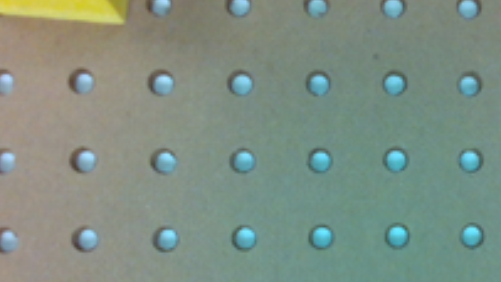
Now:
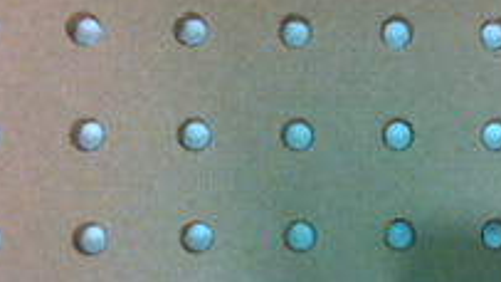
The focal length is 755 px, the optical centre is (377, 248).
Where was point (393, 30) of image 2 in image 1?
[394, 156]
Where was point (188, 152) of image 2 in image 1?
[239, 252]
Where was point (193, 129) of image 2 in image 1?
[243, 233]
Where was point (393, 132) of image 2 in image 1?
[394, 233]
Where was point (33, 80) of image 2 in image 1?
[126, 199]
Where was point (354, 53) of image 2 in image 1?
[364, 175]
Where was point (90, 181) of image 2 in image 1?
[166, 274]
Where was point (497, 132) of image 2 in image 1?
[473, 233]
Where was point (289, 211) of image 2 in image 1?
out of view
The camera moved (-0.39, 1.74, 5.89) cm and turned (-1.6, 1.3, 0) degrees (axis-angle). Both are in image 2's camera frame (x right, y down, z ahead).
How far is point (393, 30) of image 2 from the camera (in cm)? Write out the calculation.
Match in image 1: (394, 156)
Lens distortion: small
With the camera's turn undone = (394, 156) rotated by (1.6, -1.3, 0) degrees = (377, 135)
Parallax in y = 135 − 30 = 105 px
Pixels from centre = 135 − 248 = -113 px
Depth = (focal length × move down − pixels from centre × move ahead) / parallax = (755 × 1.74 − (-113) × 5.89) / 105 = (1313.7 − (-665.57)) / 105 = 1979.27 / 105 = 18.9 cm
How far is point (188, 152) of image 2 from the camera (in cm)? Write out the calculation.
Match in image 1: (239, 252)
Lens distortion: small
With the camera's turn undone = (239, 252) rotated by (1.6, -1.3, 0) degrees = (221, 231)
Parallax in y = 231 − 152 = 79 px
Pixels from centre = 231 − 248 = -17 px
Depth = (focal length × move down − pixels from centre × move ahead) / parallax = (755 × 1.74 − (-17) × 5.89) / 79 = (1313.7 − (-100.13)) / 79 = 1413.83 / 79 = 17.9 cm
